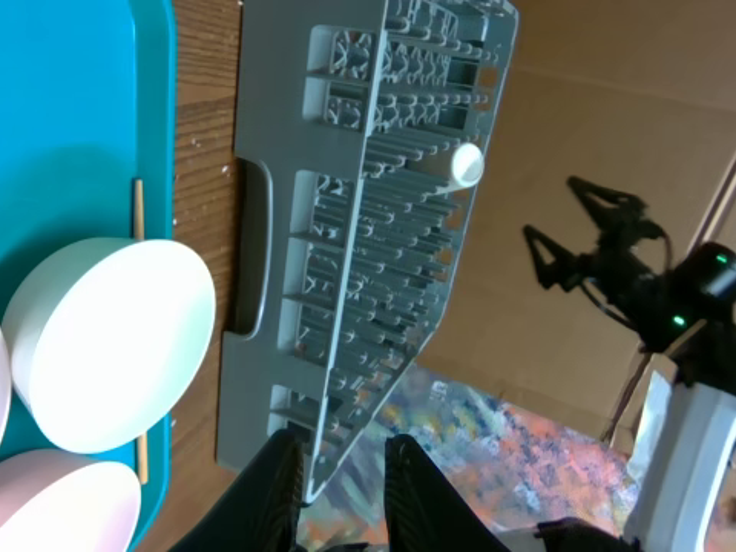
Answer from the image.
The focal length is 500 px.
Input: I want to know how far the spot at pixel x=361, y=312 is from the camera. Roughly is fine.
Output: Around 0.53 m
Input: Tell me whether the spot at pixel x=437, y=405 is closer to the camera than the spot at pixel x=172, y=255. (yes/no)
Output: No
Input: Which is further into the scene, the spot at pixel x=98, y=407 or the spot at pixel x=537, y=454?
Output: The spot at pixel x=537, y=454
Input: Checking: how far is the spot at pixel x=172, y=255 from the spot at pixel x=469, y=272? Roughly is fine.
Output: Around 0.75 m
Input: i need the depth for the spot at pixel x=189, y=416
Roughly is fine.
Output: Around 0.42 m
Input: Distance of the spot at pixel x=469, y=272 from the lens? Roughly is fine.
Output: Around 0.95 m
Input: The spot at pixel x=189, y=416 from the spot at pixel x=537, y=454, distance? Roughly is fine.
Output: Around 0.80 m
